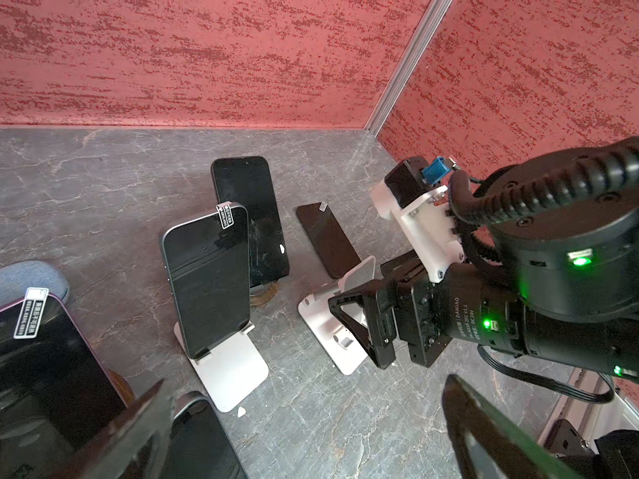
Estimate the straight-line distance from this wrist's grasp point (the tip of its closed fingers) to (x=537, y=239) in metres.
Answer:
0.113

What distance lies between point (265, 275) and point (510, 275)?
0.810 ft

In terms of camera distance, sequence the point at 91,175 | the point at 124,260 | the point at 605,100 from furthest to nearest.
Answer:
the point at 605,100 > the point at 91,175 > the point at 124,260

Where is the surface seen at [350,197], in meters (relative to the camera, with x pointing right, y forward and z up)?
(0.066, 0.592, 0.086)

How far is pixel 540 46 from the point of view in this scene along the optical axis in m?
0.541

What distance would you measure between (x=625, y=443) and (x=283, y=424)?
1.214 feet

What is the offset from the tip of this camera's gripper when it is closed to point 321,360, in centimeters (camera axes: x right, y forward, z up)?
(0.7, 26.4, -9.9)

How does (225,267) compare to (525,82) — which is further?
(525,82)

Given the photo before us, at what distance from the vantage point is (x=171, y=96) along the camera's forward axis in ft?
1.611

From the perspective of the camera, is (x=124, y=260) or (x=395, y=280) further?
(x=124, y=260)

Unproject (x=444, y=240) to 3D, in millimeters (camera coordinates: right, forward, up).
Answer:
(98, 218, -1)

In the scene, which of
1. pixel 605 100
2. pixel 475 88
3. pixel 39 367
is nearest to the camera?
pixel 39 367

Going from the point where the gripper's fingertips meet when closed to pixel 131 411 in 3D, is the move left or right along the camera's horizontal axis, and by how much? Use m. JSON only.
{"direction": "left", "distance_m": 0.048}

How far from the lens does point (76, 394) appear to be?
0.186 metres

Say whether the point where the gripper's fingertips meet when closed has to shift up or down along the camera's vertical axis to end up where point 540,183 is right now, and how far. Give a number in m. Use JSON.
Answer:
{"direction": "up", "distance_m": 0.070}

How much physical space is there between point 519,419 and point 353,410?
0.285 meters

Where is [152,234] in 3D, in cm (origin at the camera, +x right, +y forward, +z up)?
(-23.4, 36.8, 0.6)

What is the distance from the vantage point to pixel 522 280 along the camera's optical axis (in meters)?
0.144

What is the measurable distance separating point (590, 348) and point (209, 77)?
60.4 cm

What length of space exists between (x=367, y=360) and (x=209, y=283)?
255 millimetres

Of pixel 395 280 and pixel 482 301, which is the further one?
pixel 395 280

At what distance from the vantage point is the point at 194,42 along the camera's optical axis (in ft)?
1.458

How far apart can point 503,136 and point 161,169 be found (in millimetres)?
706

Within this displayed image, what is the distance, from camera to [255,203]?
32.7 centimetres

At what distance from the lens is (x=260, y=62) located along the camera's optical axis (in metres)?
0.531

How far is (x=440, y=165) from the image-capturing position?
0.207m

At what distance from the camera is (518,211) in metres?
0.113
